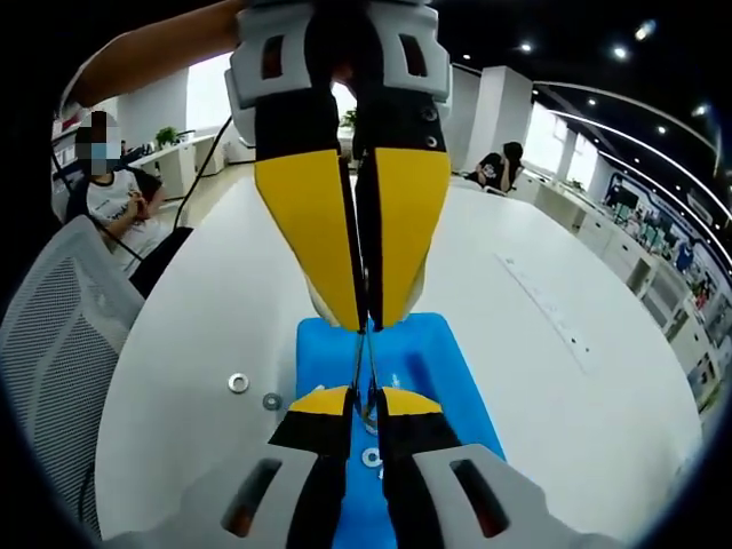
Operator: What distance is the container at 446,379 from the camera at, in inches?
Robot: Around 6.9 in.
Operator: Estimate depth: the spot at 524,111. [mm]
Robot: Around 2842 mm.
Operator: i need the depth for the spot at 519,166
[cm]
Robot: Around 175.7 cm.
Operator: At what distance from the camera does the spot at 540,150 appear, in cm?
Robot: Around 353.2 cm.
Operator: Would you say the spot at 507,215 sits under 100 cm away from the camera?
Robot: Yes.
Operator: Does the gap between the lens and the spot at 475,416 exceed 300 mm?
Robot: No.
